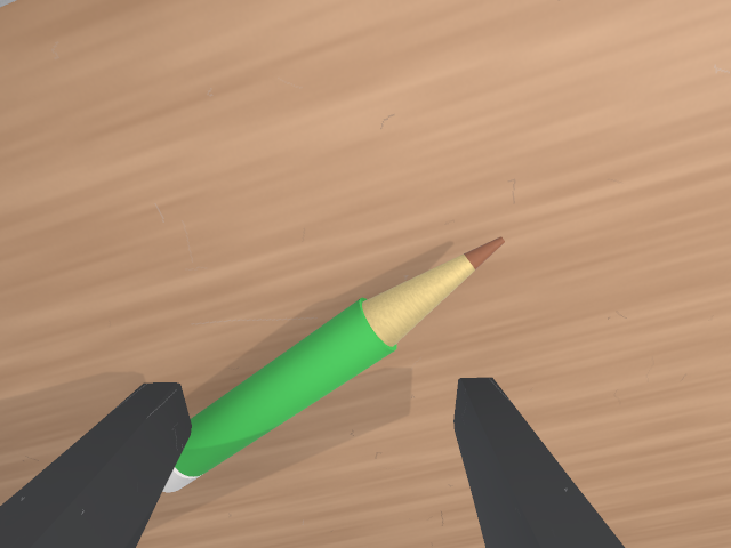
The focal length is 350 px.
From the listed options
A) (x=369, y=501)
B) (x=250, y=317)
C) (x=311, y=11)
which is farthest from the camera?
(x=369, y=501)

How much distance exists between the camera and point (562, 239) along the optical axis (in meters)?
0.07

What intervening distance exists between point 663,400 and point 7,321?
0.16 metres

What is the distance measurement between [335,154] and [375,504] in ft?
0.33

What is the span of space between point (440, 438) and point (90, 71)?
11.2cm

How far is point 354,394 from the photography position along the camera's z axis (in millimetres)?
90

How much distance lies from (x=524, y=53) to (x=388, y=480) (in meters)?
0.11

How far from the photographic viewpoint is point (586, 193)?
0.231 ft

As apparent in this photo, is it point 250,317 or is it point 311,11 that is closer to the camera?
point 311,11

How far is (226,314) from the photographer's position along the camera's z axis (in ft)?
0.27

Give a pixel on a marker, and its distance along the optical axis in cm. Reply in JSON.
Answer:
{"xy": [318, 365], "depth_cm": 7.1}

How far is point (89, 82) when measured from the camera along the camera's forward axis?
62 mm

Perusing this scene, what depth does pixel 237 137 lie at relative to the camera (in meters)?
0.07

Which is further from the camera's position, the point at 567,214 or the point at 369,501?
the point at 369,501

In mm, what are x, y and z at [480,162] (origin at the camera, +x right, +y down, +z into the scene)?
(22, -22, 68)

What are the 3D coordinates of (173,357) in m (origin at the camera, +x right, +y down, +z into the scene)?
(-0.047, 0.020, 0.085)

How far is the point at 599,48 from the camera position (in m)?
0.06

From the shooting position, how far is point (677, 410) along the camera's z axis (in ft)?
0.31
